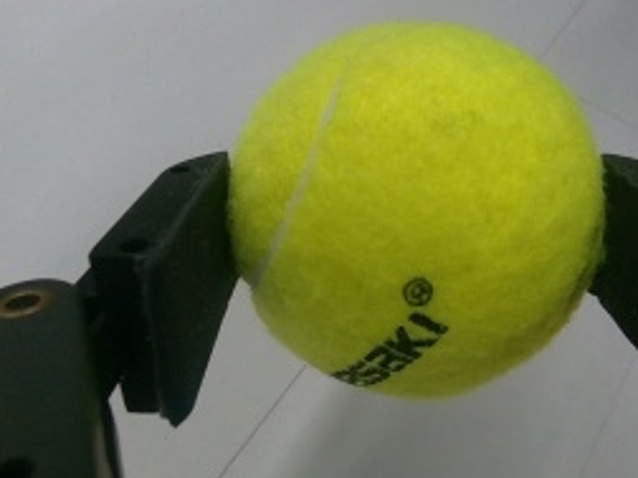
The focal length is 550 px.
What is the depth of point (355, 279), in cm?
8.6
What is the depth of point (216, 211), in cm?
9.7
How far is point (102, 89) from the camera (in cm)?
23.5
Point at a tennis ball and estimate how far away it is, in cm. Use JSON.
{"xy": [416, 201], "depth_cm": 8.1}
